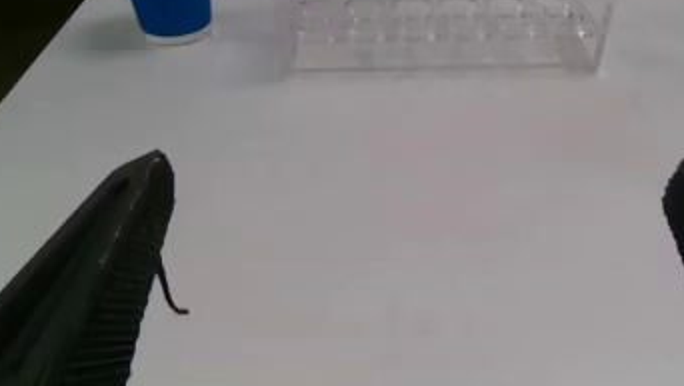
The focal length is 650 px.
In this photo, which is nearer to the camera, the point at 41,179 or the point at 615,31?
the point at 41,179

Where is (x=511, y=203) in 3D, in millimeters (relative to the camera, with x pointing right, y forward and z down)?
(98, 369, 6)

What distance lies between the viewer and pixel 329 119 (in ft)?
1.446

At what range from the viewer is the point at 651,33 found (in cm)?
52.3

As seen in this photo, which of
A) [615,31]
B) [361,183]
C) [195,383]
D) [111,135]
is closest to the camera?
[195,383]

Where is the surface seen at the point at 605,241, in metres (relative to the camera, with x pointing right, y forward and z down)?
(0.142, 0.344, 0.026)

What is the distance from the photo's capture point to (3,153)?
42.2cm

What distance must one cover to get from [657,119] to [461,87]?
134 mm

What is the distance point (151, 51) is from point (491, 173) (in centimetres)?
29.5

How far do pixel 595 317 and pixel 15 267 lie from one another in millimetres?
297

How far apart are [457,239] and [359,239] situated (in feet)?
0.174

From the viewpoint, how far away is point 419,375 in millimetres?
286

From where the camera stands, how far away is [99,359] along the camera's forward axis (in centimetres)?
8.6

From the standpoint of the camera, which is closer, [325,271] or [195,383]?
[195,383]

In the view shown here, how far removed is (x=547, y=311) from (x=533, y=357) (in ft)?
0.095

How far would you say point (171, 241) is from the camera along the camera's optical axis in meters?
0.356

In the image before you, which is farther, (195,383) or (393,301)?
(393,301)

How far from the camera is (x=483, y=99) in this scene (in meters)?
0.453

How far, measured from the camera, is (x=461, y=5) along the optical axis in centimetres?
45.8

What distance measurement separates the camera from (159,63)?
50.8 centimetres

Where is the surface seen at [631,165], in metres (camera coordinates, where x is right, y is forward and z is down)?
(0.178, 0.392, -0.017)

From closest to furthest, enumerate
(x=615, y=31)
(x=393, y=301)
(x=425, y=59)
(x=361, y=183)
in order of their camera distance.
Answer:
(x=393, y=301) → (x=361, y=183) → (x=425, y=59) → (x=615, y=31)

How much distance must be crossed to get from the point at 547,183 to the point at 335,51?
18.9cm
